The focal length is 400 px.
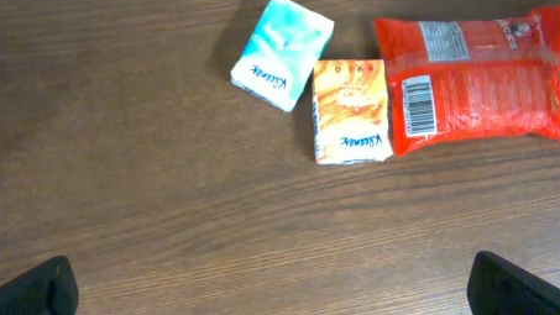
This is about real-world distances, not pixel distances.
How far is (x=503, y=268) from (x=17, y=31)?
360 millimetres

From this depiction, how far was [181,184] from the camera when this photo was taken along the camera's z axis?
299mm

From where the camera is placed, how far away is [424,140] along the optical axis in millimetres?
295

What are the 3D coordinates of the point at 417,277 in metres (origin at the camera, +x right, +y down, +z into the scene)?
(0.102, 0.089, 0.304)

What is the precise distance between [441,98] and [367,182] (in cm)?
8.3

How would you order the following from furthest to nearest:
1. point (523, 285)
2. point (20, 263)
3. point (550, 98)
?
1. point (550, 98)
2. point (20, 263)
3. point (523, 285)

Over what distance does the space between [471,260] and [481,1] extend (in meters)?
0.223

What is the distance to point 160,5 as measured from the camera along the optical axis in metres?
0.323

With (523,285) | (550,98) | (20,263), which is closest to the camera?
(523,285)

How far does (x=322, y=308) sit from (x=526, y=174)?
0.195 m

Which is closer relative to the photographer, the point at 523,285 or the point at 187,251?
the point at 523,285

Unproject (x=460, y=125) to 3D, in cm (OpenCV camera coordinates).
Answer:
(13.2, -2.4, 29.4)

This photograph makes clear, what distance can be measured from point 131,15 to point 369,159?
0.221 metres

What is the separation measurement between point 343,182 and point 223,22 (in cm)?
16.1

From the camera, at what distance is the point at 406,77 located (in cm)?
29.4

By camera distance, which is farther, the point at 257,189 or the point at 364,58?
the point at 364,58

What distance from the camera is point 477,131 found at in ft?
0.984

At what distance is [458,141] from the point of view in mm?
324

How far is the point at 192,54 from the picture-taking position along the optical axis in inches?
12.51

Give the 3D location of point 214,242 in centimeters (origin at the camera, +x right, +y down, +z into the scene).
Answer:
(-4.8, 6.2, 29.5)

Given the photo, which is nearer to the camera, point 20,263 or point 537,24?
point 20,263

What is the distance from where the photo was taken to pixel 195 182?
0.987 feet

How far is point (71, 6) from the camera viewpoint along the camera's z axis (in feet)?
1.035
